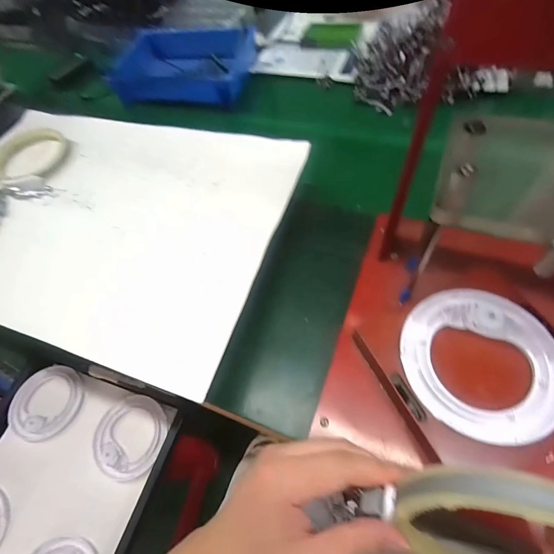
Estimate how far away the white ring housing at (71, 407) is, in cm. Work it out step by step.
Opposite edges: (10, 402), (83, 402)
Real size ≈ 14.1 cm
Size in the image = 83 - 10 = 73 px
Focal length ≈ 320 px
Depth = focal length × real size / size in the image = 320 × 14.1 / 73 = 61.8 cm
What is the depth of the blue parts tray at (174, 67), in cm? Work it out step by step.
Opposite edges: (110, 71), (251, 67)
Real size ≈ 32.6 cm
Size in the image = √((251 - 110)² + (71 - 67)²) = 141 px
Depth = focal length × real size / size in the image = 320 × 32.6 / 141 = 74.0 cm
